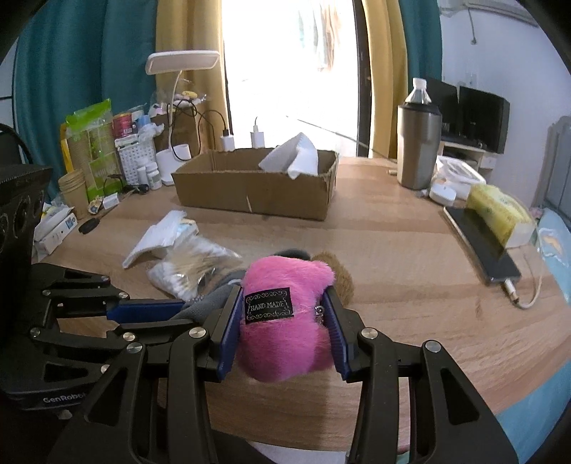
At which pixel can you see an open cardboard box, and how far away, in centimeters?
[257, 182], 28.1 centimeters

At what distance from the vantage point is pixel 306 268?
11.6 cm

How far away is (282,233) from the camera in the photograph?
0.913 ft

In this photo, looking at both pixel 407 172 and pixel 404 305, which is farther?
pixel 407 172

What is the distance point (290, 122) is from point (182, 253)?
6.520 feet

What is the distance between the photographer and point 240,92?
5.761ft

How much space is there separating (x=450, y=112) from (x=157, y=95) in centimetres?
182.2

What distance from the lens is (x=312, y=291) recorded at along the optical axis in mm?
109

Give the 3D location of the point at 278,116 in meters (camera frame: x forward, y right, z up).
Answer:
(1.878, -0.035, 1.102)

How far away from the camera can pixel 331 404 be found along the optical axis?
112mm

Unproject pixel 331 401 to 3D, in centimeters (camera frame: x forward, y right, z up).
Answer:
(11.4, 3.3, -11.3)

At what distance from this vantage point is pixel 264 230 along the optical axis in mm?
288

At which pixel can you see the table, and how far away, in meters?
[392,250], 0.234 meters

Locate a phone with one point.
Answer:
[481, 246]

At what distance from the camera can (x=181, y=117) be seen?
48.8cm

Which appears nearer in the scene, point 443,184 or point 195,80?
point 443,184

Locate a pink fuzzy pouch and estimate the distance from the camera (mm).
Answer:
(281, 342), 88 mm

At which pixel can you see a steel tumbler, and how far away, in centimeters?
[417,146], 31.0 centimeters

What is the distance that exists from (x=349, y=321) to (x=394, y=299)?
120 millimetres

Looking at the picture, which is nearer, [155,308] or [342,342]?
[342,342]

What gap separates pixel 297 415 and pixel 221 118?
0.735m

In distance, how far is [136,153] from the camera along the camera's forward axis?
1.430 ft
